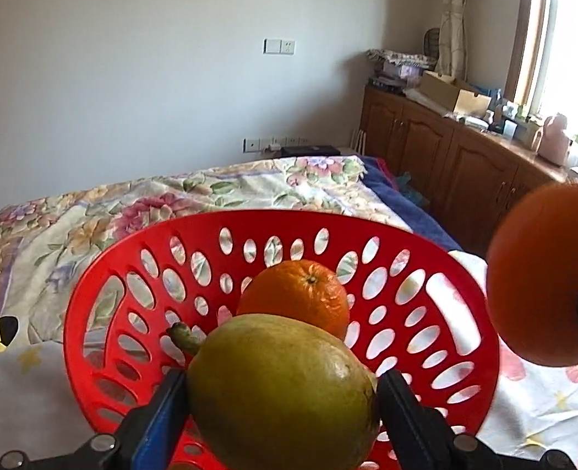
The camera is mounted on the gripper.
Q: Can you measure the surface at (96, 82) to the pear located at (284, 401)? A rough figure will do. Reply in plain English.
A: 1.9 metres
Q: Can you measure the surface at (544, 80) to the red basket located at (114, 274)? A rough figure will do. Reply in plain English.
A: 2.1 metres
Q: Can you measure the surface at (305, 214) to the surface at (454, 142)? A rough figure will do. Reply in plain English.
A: 1.5 metres
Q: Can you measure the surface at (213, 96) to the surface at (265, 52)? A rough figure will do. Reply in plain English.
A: 0.4 metres
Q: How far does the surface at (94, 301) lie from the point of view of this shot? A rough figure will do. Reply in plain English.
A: The surface at (94, 301) sits about 0.2 metres away.
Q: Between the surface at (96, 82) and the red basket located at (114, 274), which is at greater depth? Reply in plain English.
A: The farther one is the surface at (96, 82).
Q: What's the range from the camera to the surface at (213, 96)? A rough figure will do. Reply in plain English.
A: The depth is 1.7 metres.
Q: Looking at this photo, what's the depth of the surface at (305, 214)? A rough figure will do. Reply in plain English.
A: I'd estimate 0.3 metres.
